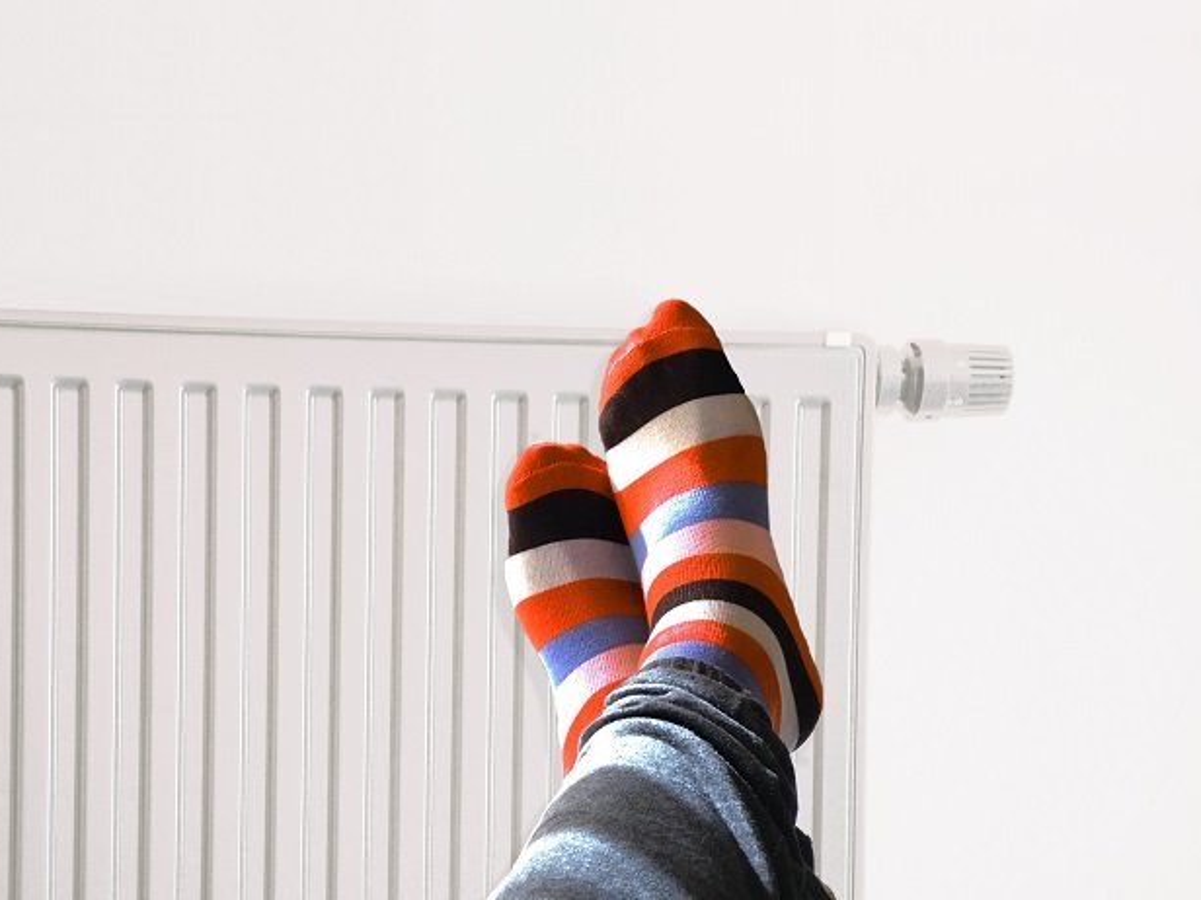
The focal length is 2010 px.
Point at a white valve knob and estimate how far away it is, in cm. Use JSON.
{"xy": [946, 378], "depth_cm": 132.5}
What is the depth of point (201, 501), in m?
1.265
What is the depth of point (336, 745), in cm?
128.4
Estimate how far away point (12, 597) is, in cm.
126.1
